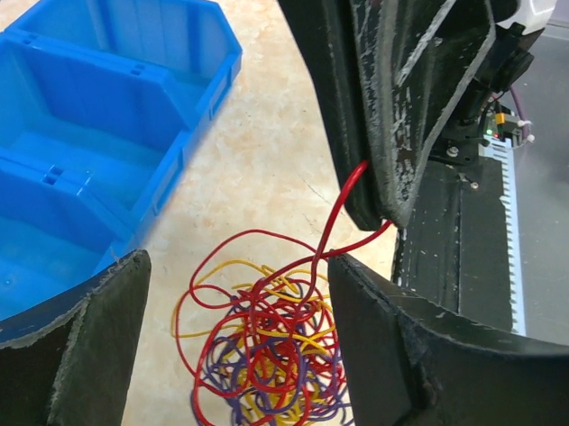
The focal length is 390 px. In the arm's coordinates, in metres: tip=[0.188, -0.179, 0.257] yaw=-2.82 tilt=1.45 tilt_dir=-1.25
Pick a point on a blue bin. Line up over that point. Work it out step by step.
Blue bin: at (12, 186)
Spot straight below the gripper: (244, 379)
Offset right in the picture ≈ -0.211 m
Offset up in the picture ≈ 0.147 m
Picture right, in the arm's axes = (cos(yaw), sin(yaw)) = (cos(-2.82), sin(-2.82)) = (-0.949, -0.316)
Picture up, in the arm's axes = (-sin(yaw), cos(yaw)) = (0.316, -0.949)
Move = offset right * picture right + offset up * picture up = -0.211 * (-0.949, -0.316) + 0.147 * (0.316, -0.949) = (0.247, -0.073) m
Target = tip + move = (0.188, -0.179) + (0.247, -0.073) = (0.435, -0.252) m
Distance to move = sqrt(0.247^2 + (-0.073)^2) = 0.258 m
Lined up already (within 0.02 m)? 0.258 >= 0.02, so no
